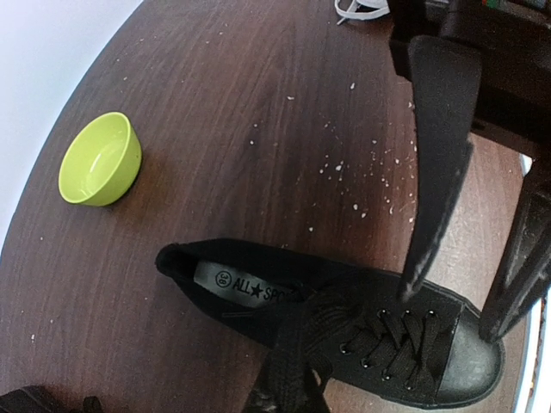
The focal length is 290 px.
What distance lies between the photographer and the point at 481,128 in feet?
0.317

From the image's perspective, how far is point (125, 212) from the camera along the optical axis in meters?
0.290

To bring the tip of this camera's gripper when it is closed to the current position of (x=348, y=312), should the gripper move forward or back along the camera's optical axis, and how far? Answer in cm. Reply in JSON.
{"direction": "forward", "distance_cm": 7.0}

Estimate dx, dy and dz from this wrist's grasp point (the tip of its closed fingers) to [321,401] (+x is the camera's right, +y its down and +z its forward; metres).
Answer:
(0.009, -0.005, -0.029)

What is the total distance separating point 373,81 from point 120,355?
38.8cm

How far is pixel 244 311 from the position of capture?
0.540ft

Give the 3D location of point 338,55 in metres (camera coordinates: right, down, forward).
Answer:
(0.066, -0.191, 0.306)

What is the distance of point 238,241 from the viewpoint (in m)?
0.210

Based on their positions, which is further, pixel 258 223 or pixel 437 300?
pixel 258 223

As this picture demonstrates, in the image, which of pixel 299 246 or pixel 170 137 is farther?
pixel 170 137

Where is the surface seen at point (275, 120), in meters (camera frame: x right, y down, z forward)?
(-0.008, -0.098, 0.288)

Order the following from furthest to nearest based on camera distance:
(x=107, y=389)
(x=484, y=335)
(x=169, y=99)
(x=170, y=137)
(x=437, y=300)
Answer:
1. (x=169, y=99)
2. (x=170, y=137)
3. (x=107, y=389)
4. (x=437, y=300)
5. (x=484, y=335)

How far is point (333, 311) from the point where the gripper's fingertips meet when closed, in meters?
0.071

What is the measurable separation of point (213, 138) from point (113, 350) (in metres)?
0.247

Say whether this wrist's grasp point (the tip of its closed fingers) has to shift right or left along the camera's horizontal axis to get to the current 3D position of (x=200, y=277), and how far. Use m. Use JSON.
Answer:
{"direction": "left", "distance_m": 0.067}

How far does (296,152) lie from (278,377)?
0.725 feet

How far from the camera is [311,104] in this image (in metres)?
0.286

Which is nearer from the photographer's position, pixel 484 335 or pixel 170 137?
pixel 484 335

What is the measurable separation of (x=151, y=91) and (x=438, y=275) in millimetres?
410

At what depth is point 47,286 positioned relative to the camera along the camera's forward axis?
0.282 m

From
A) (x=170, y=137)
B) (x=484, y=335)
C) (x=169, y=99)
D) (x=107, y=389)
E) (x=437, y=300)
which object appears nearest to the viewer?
(x=484, y=335)

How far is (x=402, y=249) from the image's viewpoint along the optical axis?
8.57 inches

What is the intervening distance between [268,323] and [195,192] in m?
0.165

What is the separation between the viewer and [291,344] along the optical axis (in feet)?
0.292

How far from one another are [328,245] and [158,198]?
0.591 feet

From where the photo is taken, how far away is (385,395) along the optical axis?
0.507 feet

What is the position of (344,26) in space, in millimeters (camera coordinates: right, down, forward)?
(83, -253, 326)
